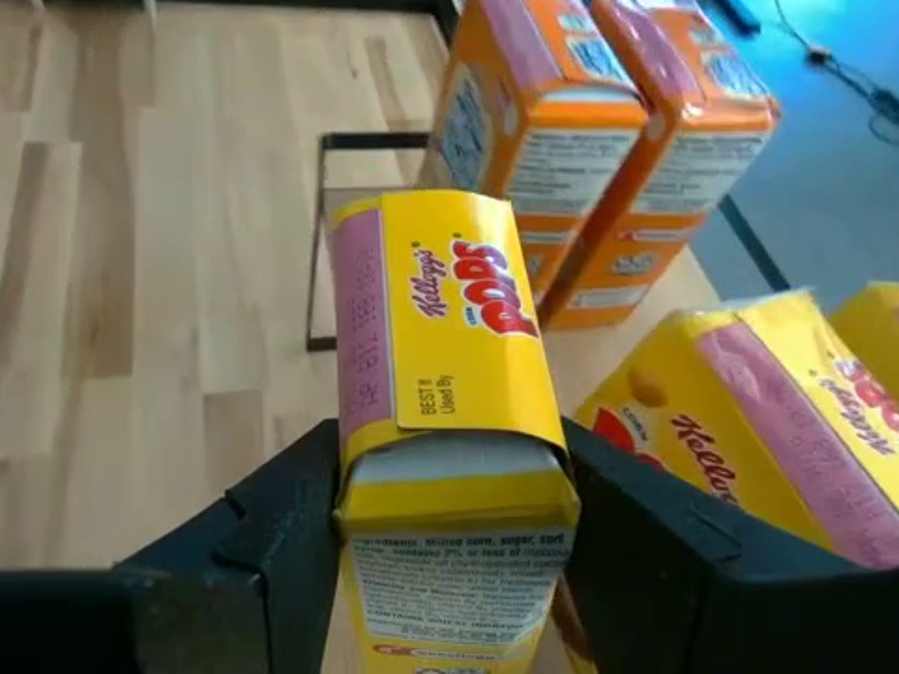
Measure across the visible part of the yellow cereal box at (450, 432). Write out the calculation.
Actual span ~ 3.2 cm
Endpoints: (342, 434), (561, 430)
Apparent span = sqrt((561 - 342)**2 + (434 - 430)**2) = 219 px
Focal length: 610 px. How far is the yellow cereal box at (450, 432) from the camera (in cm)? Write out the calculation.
Depth = focal length * actual span / apparent span = 610 * 3.2 / 219 = 8.9 cm
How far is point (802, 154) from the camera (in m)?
2.249
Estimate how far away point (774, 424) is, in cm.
12.3
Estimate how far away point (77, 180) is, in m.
0.481
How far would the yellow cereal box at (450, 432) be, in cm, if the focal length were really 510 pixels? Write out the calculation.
Depth = focal length * actual span / apparent span = 510 * 3.2 / 219 = 7.5 cm
